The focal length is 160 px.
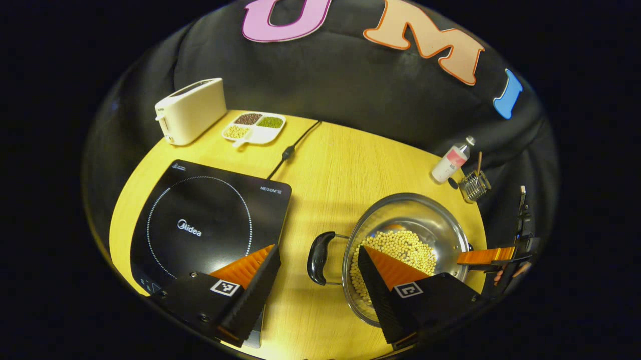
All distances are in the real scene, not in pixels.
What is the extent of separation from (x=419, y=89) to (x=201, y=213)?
0.54m

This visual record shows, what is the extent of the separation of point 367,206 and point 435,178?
26.8 cm

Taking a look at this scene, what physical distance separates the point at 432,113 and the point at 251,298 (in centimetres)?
55.3

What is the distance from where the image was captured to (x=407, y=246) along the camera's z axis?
0.764 ft

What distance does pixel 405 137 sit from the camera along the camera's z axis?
0.44m

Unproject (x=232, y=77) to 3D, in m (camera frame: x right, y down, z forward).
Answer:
(-0.265, -0.366, 0.315)

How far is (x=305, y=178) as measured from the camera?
31.3 cm

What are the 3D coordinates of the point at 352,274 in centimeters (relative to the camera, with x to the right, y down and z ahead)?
(4.4, 13.9, 18.3)

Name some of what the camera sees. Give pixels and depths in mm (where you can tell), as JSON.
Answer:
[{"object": "black cord", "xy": [288, 154]}, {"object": "steel pot", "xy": [415, 215], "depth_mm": 244}, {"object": "black induction cooktop", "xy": [210, 220], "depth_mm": 165}, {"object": "cream toaster", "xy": [193, 110]}]

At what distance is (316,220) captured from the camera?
0.27m

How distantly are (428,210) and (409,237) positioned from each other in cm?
6.4

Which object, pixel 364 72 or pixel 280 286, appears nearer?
pixel 280 286

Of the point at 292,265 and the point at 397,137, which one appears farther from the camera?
the point at 397,137

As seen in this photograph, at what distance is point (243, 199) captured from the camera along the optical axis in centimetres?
19.6

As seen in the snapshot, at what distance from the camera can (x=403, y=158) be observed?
42.1cm

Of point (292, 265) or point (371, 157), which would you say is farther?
point (371, 157)

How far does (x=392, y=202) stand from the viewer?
8.52 inches

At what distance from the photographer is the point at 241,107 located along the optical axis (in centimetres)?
41.7
